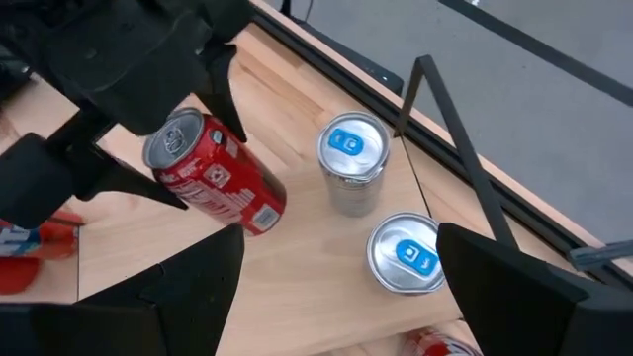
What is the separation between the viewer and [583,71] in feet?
4.29

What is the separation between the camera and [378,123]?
0.23 metres

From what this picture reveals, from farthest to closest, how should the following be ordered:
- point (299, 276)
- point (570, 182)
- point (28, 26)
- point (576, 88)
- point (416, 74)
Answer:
point (576, 88) > point (570, 182) > point (299, 276) > point (416, 74) > point (28, 26)

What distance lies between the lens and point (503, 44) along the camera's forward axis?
1407 mm

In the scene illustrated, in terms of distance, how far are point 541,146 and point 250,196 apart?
4.400 feet

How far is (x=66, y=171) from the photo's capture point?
176mm

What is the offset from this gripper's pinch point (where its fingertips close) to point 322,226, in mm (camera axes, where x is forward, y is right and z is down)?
(244, 0, 33)

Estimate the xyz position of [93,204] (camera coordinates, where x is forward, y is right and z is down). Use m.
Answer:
(0.449, -0.310, 0.035)

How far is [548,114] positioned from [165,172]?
149.7cm

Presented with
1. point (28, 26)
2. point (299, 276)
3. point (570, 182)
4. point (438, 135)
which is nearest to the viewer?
point (28, 26)

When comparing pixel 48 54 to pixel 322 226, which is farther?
pixel 322 226

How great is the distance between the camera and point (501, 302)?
7.5 cm

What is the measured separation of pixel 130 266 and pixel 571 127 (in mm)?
1525

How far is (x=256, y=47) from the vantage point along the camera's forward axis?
1.638 feet

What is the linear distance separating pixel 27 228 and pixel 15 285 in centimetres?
33.8

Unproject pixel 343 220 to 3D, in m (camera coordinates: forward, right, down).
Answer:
(0.352, 0.033, 0.044)

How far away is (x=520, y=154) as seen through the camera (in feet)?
4.03

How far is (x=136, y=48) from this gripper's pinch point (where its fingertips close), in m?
0.12

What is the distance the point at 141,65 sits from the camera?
0.14m

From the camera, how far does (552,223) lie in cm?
33.8

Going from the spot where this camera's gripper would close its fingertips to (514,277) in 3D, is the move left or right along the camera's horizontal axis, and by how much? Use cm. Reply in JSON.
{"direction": "right", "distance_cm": 3.4}

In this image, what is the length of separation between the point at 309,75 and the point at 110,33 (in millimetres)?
344

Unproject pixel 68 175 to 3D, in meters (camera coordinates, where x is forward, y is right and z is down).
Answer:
(0.177, -0.136, -0.002)

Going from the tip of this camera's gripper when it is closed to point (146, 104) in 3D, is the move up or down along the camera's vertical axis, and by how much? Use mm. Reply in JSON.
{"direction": "up", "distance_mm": 54}

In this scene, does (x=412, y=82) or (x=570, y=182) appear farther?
(x=570, y=182)

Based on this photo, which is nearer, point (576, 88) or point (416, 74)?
point (416, 74)

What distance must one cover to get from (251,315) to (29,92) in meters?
0.55
